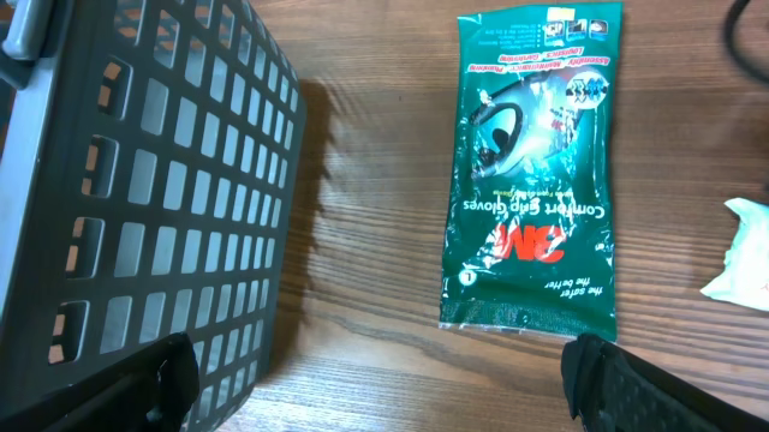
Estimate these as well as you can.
- With the gripper held still, toward which side of the image should the grey basket at <156, 126> be moved to come in line with it?
- right
- Which way — left or right — should the gripper slide to avoid the packet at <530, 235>?
- left
- Using the grey basket at <156, 126> as the baseline, is the packet closer to the camera or farther from it?
- farther
- To steer the gripper away from the grey basket at <156, 126>, which vertical direction in the image is correct?
- down
- With respect to the image's vertical axis, is the packet displaced down or up from the grey basket at <156, 126>?
- down
